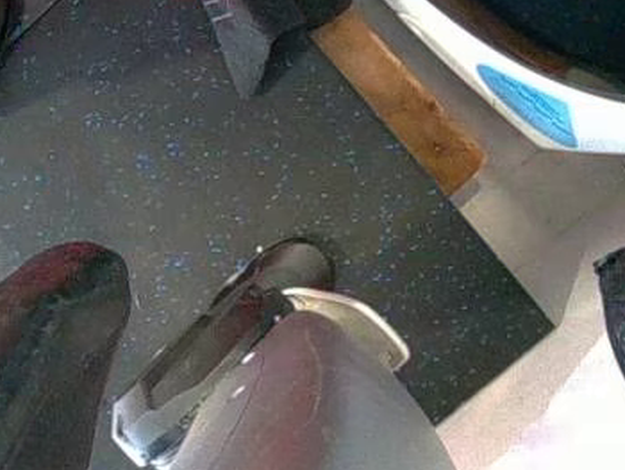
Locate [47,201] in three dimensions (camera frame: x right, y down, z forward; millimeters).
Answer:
(-230, -29, 602)

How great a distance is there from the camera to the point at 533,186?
77.9 cm

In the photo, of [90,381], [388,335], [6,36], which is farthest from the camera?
[6,36]

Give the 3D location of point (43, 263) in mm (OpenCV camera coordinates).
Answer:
(-32, 3, 82)

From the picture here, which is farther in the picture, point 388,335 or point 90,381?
point 388,335

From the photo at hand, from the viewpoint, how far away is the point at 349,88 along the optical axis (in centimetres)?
60.1

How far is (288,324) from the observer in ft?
0.968

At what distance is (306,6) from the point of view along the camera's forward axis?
0.628 meters

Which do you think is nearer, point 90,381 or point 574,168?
point 90,381

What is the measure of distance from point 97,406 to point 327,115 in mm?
529

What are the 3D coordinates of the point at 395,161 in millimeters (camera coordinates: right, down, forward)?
(68, -61, 609)

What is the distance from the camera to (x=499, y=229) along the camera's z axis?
778mm

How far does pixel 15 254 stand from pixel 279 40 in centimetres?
29.3

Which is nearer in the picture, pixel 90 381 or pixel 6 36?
pixel 90 381

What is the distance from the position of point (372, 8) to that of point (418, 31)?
57mm

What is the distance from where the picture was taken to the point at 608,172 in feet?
2.562

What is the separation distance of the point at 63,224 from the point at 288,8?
0.862 feet

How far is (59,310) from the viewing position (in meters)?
0.073

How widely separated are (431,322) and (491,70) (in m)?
0.213

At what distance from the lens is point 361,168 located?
0.609 meters

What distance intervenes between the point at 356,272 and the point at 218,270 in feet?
0.383

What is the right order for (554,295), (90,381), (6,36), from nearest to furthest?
(90,381), (6,36), (554,295)

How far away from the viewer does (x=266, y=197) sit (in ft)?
1.995
